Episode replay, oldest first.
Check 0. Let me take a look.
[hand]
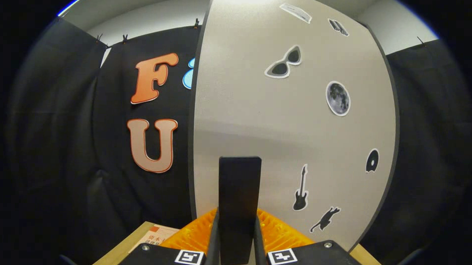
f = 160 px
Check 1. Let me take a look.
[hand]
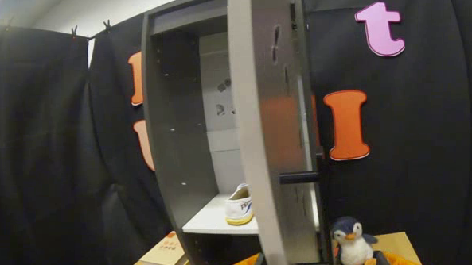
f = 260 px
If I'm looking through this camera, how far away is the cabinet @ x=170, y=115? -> Approximately 671 millimeters.
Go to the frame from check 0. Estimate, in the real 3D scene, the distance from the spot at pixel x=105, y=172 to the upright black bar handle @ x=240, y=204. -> Approximately 929 millimeters.
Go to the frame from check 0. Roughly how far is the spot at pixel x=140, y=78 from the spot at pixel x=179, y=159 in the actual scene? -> Approximately 530 millimeters.
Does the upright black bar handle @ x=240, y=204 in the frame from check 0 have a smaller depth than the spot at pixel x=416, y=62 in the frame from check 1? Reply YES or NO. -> YES.
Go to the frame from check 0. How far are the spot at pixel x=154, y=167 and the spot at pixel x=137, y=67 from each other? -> Approximately 631 millimeters.
